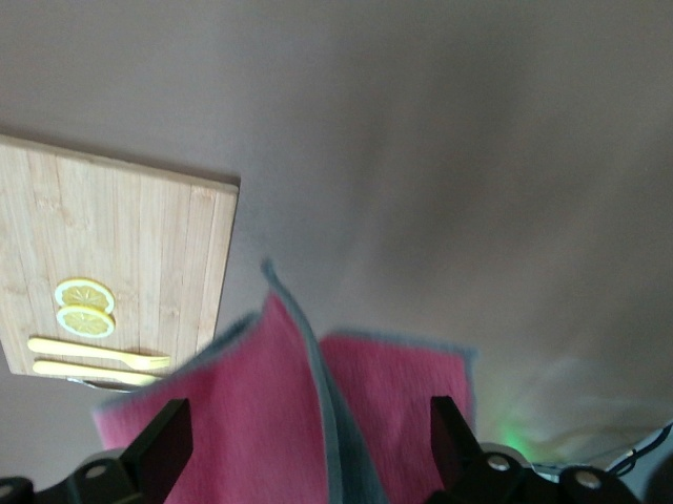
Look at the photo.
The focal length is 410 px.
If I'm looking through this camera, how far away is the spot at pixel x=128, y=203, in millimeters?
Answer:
362mm
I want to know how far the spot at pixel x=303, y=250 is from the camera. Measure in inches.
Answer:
16.7in
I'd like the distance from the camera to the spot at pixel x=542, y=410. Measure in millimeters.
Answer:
625mm
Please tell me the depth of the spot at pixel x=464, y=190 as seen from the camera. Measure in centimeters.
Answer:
39.9cm
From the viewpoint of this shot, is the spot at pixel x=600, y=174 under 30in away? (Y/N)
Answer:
Y
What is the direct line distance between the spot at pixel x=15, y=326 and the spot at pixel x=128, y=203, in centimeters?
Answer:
22.4cm
